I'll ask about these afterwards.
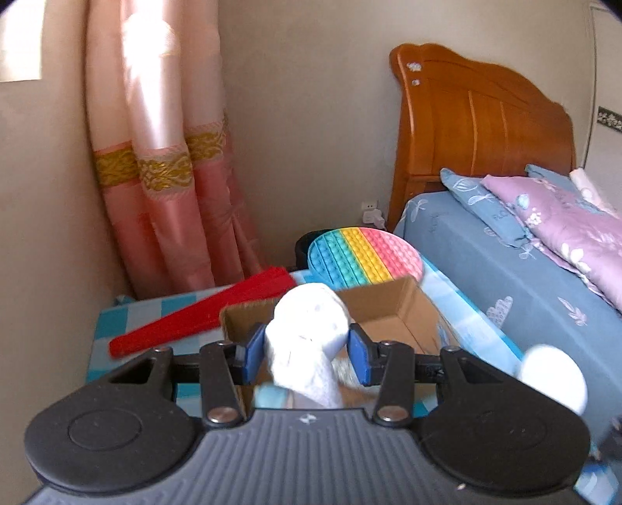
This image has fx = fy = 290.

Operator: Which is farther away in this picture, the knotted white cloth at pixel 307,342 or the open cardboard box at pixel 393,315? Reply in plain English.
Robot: The farther one is the open cardboard box.
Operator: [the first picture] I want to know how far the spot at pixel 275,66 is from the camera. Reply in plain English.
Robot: I'd say 82.8 centimeters.
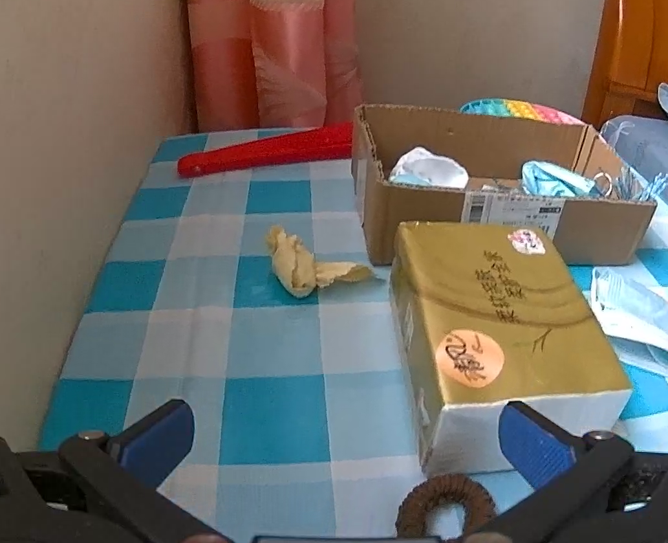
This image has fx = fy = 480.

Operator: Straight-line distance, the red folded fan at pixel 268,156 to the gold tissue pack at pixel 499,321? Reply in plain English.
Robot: roughly 31.7 centimeters
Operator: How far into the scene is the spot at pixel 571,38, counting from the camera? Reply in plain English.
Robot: I'd estimate 109.3 centimeters.
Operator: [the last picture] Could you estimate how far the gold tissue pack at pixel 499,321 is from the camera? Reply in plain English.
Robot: Somewhere near 21.5 centimeters.
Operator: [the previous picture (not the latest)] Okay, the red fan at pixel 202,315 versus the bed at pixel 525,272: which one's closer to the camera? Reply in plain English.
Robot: The nearer one is the red fan.
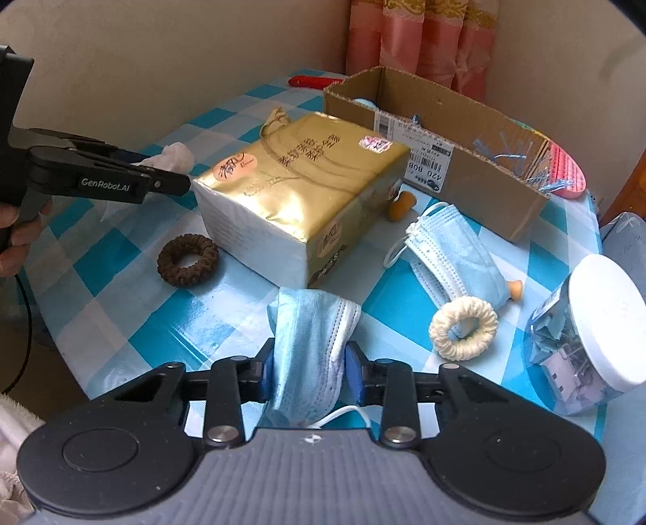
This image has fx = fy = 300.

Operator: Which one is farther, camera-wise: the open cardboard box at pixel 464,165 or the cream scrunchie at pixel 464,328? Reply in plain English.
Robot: Looks like the open cardboard box.
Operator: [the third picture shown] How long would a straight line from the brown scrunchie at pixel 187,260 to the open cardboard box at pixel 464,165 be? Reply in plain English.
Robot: roughly 23.7 centimeters
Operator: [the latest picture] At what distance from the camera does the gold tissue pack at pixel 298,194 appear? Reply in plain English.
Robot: It's 16.8 centimeters away.
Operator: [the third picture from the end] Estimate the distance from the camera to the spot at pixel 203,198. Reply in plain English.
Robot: Estimated at 51.3 centimeters.
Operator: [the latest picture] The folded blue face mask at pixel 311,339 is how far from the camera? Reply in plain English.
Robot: About 12.8 centimeters from the camera.
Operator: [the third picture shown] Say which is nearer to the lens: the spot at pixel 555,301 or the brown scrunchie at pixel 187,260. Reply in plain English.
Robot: The spot at pixel 555,301, it seems.
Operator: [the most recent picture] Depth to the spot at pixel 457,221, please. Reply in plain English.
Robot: 19.6 centimeters from the camera.
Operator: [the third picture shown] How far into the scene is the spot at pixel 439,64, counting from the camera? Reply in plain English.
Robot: The camera is 47.7 centimeters from the spot at pixel 439,64.
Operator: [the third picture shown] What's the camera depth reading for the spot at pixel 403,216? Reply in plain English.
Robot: Estimated at 24.3 centimeters.
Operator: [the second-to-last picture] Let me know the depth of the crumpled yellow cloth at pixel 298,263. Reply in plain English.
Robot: Roughly 30.9 centimeters from the viewpoint.
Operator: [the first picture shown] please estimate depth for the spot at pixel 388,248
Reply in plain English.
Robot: The depth is 51.4 centimeters.
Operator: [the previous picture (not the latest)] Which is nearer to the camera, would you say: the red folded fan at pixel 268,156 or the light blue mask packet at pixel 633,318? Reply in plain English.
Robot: The light blue mask packet is in front.
